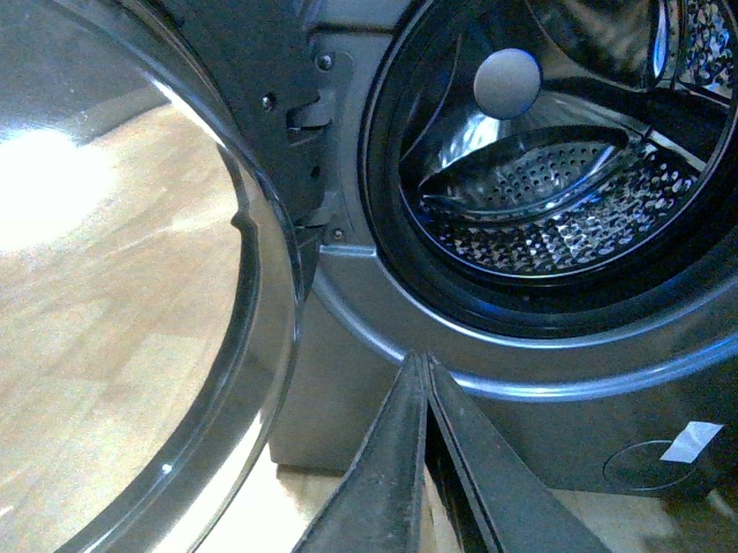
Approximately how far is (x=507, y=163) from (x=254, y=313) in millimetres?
661

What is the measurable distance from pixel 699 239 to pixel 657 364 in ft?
0.45

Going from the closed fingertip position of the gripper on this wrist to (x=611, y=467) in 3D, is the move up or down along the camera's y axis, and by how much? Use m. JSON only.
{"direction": "down", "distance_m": 0.215}

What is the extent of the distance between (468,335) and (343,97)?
0.27 m

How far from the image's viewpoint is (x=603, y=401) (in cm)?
50.9

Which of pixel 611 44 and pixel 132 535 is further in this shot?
pixel 611 44

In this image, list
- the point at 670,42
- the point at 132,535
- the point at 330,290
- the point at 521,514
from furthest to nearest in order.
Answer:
the point at 670,42
the point at 330,290
the point at 132,535
the point at 521,514

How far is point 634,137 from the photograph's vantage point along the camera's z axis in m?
0.77

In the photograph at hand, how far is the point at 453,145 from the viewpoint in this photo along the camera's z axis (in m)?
0.80

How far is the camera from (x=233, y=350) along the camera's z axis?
30.8cm

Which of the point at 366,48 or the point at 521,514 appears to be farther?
the point at 366,48

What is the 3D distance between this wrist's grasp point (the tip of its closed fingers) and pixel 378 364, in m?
0.41

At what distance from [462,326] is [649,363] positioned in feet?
0.66

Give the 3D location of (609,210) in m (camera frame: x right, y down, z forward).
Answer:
(0.402, -0.122, 0.762)

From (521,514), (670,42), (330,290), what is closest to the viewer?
(521,514)

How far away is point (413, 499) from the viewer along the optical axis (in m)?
0.06

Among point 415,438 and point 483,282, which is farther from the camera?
point 483,282

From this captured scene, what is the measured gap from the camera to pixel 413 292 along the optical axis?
0.47 m

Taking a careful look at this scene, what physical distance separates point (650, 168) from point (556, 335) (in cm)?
43.0

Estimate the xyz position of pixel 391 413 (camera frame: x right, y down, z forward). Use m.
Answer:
(0.004, 0.022, 0.079)

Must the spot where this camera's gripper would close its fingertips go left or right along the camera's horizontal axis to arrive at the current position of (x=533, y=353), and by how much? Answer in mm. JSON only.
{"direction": "right", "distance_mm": 165}

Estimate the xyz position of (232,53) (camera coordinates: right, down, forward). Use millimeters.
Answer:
(-73, -123, 245)

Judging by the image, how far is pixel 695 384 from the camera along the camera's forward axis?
1.587 feet

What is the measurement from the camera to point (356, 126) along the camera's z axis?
36.7 cm

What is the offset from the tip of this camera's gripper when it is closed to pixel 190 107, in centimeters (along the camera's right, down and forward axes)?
(-7.9, -8.6, 7.5)

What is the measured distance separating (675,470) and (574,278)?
0.964ft

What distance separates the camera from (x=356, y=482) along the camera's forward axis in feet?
0.21
